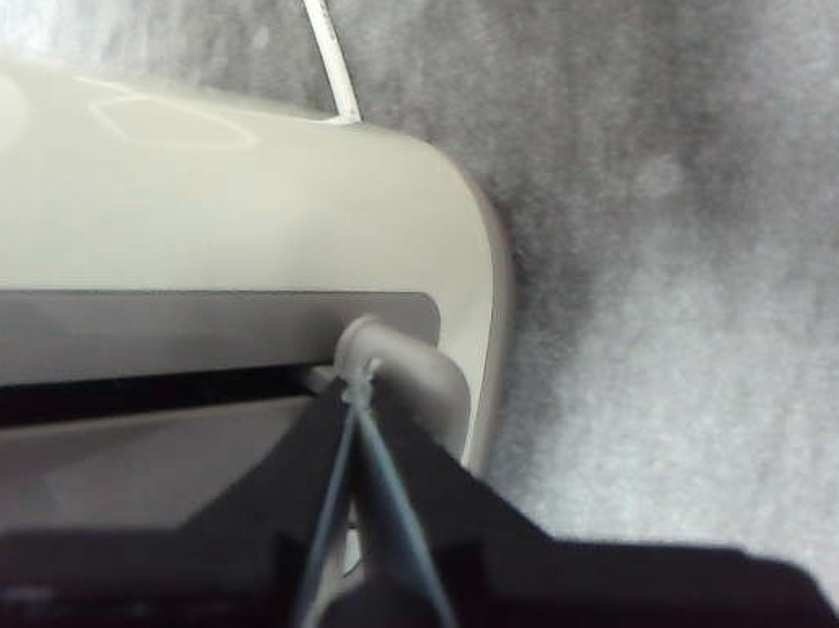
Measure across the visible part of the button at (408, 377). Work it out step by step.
Actual size ≈ 3.0 cm
Edge pixels: (342, 332), (469, 418)
Size in the image = √((469 − 342)² + (418 − 332)²) = 153 px
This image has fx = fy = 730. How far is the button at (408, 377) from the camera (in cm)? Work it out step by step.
Depth = focal length × actual size ÷ size in the image = 730 × 3.0 ÷ 153 = 14.3 cm
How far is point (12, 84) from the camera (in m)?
0.121
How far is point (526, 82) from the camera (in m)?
0.203
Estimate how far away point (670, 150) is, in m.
0.174
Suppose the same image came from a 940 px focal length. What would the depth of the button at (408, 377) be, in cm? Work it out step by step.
Depth = focal length × actual size ÷ size in the image = 940 × 3.0 ÷ 153 = 18.4 cm
